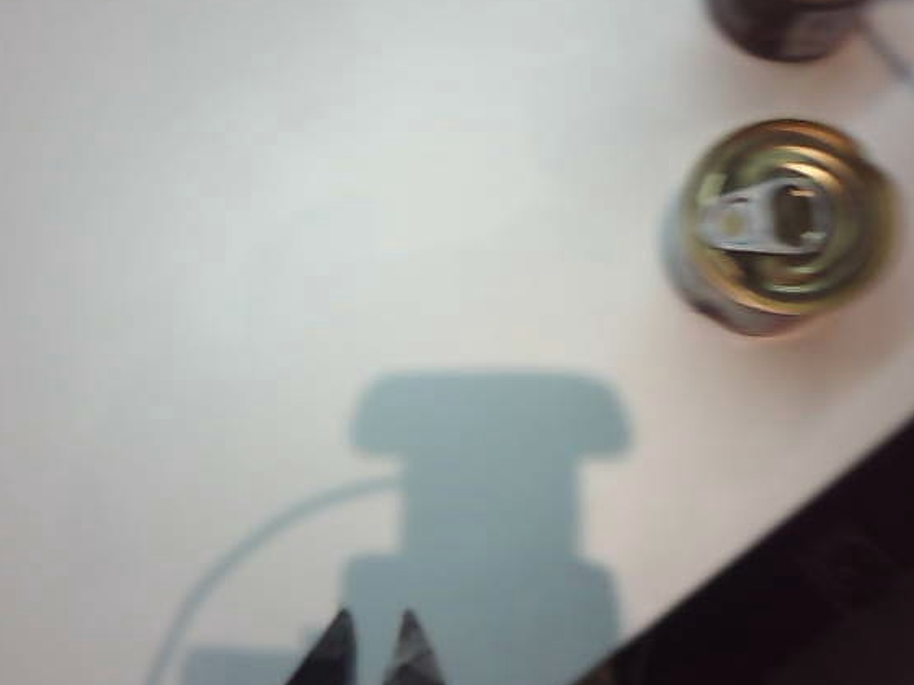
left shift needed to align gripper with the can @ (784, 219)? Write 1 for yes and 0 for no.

0

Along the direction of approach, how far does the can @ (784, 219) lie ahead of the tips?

Approximately 12.4 centimetres.

